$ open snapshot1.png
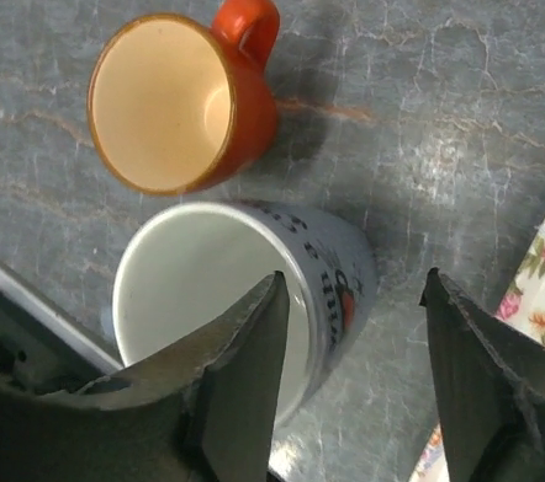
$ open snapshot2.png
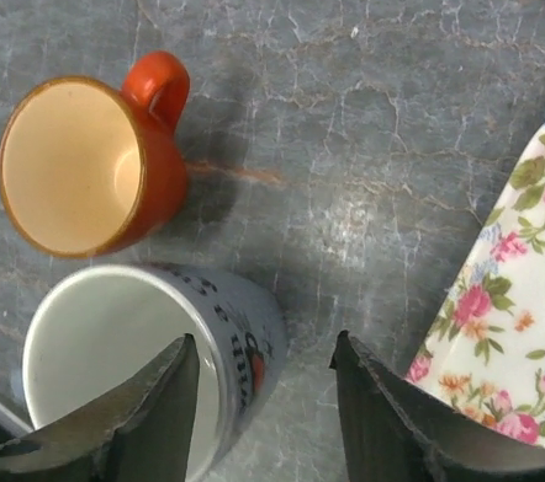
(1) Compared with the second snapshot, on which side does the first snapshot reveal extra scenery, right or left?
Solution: left
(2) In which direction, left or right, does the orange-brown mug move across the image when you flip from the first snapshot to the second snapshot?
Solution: left
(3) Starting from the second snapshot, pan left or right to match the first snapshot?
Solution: left
